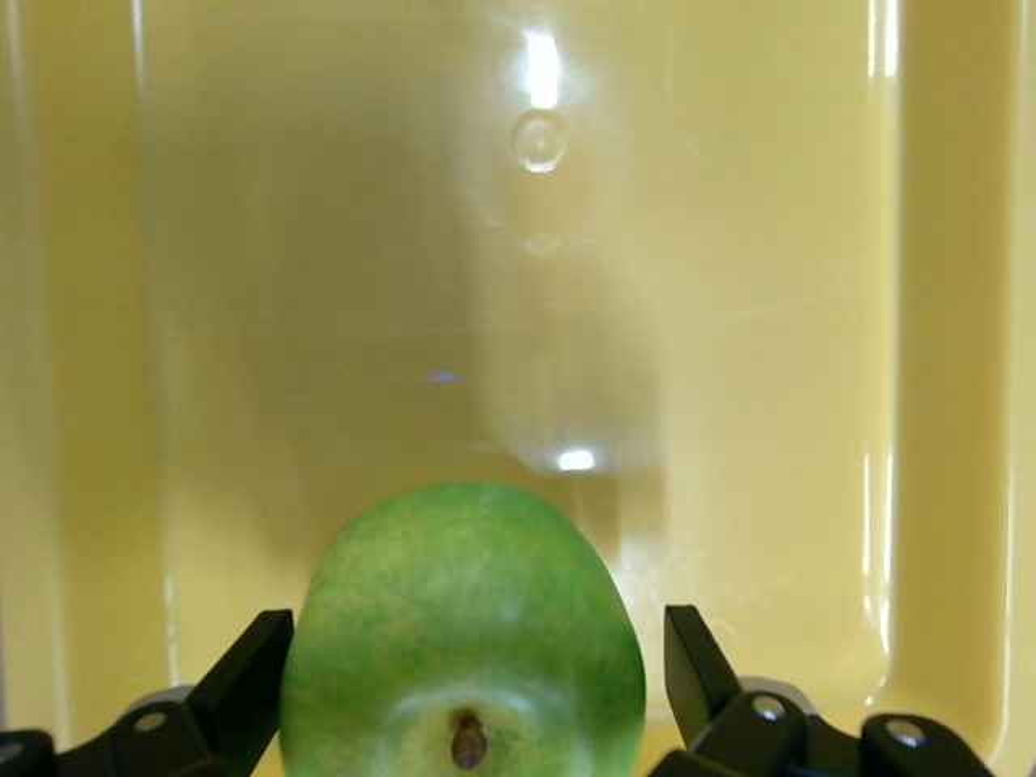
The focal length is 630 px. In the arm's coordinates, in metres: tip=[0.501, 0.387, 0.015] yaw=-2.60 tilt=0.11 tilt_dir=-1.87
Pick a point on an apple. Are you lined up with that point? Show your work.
Apple: pixel (462, 638)
Spot straight below the gripper: (480, 619)
Offset right in the image ≈ -0.004 m
Offset up in the image ≈ 0.017 m (as if seen from straight overhead; perspective puts the point's pixel below the landing spot)
Image right, in the arm's axes = (cos(yaw), sin(yaw)) = (cos(-2.60), sin(-2.60)) = (-0.857, -0.516)
Image up, in the arm's axes = (-sin(yaw), cos(yaw)) = (0.516, -0.857)
Move = offset right × image right + offset up × image up = -0.004 × (-0.857, -0.516) + 0.017 × (0.516, -0.857) = (0.012, -0.013) m
Target = tip + move = (0.501, 0.387) + (0.012, -0.013) = (0.513, 0.374) m
Length of the move = √(0.012² + (-0.013)²) = 0.018 m
Lined up (within 0.02 m)? 0.018 < 0.02, so yes
